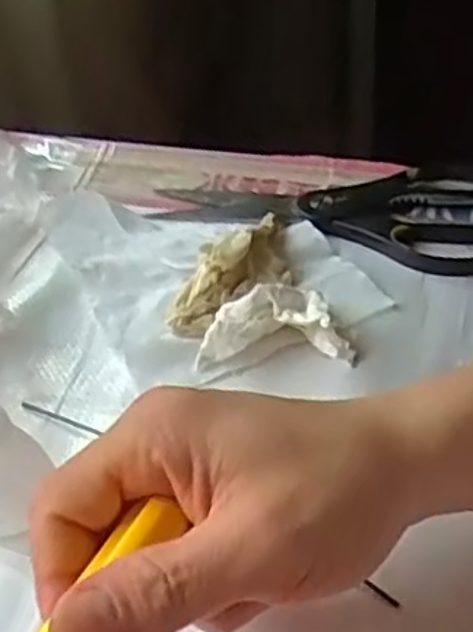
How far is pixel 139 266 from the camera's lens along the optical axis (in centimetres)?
46.1

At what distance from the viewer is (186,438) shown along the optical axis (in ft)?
0.779

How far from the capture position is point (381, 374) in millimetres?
392

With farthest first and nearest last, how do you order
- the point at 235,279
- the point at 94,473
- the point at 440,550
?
the point at 235,279, the point at 440,550, the point at 94,473

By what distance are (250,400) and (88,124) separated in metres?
1.125

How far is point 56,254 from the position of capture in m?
0.481

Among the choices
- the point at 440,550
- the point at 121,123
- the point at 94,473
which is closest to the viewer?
the point at 94,473

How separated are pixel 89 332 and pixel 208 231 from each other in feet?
0.309

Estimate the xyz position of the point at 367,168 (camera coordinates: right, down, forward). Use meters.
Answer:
(0.085, -0.096, 0.536)

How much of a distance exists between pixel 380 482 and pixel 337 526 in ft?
0.065

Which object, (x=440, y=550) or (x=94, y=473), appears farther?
(x=440, y=550)

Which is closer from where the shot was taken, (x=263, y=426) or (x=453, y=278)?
(x=263, y=426)

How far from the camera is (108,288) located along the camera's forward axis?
1.476 ft

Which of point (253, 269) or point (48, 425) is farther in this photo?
point (253, 269)

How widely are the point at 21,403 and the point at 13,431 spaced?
0.267ft

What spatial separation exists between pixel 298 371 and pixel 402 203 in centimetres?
15.2

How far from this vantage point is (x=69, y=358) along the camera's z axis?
41.8 cm

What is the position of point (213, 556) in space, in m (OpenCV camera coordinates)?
(-0.006, 0.062, 0.217)

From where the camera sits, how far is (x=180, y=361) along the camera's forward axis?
405mm

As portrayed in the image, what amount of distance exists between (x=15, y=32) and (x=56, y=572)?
107.4cm

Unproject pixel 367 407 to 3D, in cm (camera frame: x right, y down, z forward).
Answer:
(4.1, 2.9, 25.9)

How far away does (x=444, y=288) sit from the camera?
1.427 ft

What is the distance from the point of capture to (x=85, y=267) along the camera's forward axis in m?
0.460
